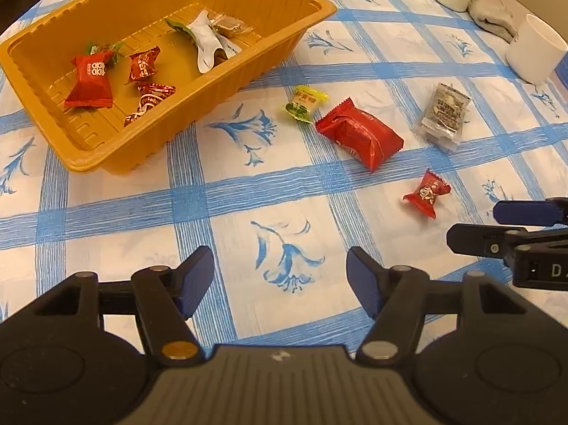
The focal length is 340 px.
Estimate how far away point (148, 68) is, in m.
0.287
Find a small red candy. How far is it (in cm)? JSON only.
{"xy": [426, 193], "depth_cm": 25.2}
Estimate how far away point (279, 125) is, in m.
0.292
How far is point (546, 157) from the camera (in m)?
0.324
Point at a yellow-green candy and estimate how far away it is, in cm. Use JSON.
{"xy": [305, 102], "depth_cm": 29.5}
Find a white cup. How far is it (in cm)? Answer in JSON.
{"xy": [536, 47], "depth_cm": 36.1}
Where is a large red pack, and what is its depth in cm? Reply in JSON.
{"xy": [359, 139], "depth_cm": 26.2}
